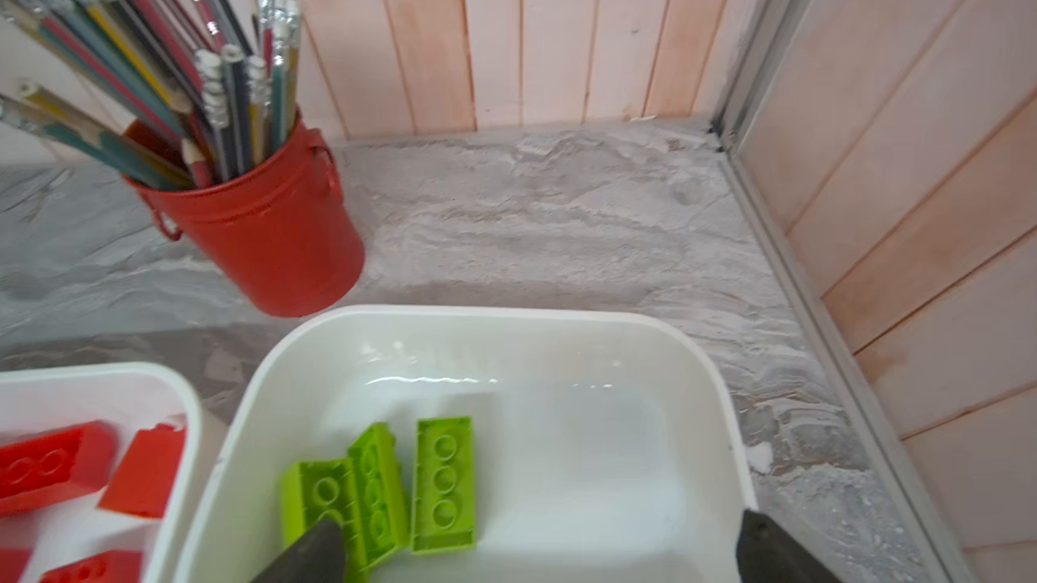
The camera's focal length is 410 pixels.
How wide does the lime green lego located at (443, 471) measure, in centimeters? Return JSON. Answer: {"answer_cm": 3.2}
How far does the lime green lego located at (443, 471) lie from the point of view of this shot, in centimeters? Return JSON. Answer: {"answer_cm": 22.3}
